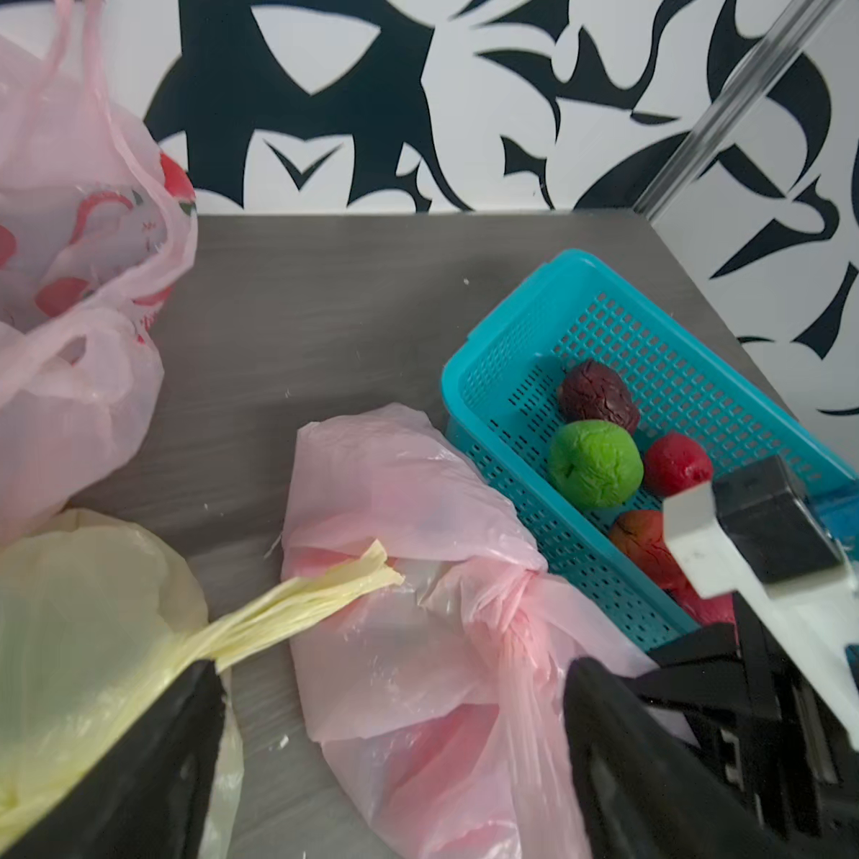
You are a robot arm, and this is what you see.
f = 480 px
fingertip plane to the round red apple @ (676,460):
319 mm
the pink plastic bag @ (431,670) forward distance from tips along the tool axis:
102 mm
hand lateral shift for the round red apple @ (676,460):
right: 275 mm
the pink plastic bag @ (431,670) horizontal offset from tool tip:
right: 27 mm
